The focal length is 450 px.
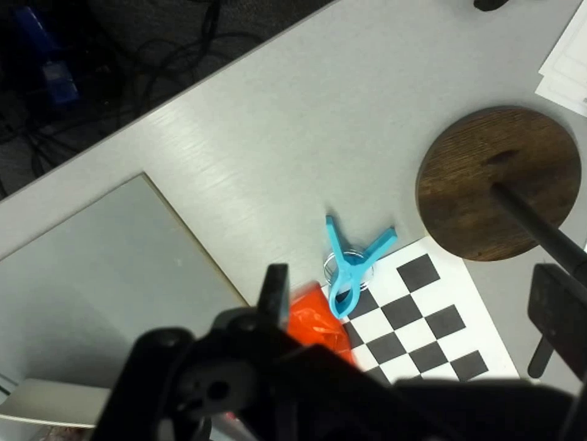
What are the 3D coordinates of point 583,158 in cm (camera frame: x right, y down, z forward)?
(30.3, -6.4, 45.2)

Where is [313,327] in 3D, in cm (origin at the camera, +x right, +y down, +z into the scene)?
(2.5, 12.7, 53.5)

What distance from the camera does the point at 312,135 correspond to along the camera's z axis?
0.449 meters

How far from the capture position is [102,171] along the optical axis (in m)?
0.471

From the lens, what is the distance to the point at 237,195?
1.572 feet

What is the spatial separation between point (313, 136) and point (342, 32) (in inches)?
3.94

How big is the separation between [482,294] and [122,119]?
41.97 inches

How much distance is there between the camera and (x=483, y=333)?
1.802ft

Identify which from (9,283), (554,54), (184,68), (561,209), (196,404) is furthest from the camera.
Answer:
(184,68)

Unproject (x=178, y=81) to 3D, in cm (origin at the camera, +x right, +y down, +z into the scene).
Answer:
(-30.1, -36.4, 120.1)

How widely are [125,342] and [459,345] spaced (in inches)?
16.41

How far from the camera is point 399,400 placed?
0.079 meters

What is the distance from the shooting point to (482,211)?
1.523 ft

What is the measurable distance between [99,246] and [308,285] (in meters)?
0.235

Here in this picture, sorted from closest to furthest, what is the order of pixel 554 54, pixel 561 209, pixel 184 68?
pixel 554 54 < pixel 561 209 < pixel 184 68

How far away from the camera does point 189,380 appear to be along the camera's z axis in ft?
0.353

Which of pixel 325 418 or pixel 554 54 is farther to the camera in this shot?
pixel 554 54

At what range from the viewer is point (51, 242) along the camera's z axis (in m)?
0.504

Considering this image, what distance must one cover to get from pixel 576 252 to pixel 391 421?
0.993 feet

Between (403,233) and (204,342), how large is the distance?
0.405m

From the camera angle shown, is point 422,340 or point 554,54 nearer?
point 554,54

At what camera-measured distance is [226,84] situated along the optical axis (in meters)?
0.429

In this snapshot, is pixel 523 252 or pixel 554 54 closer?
pixel 554 54
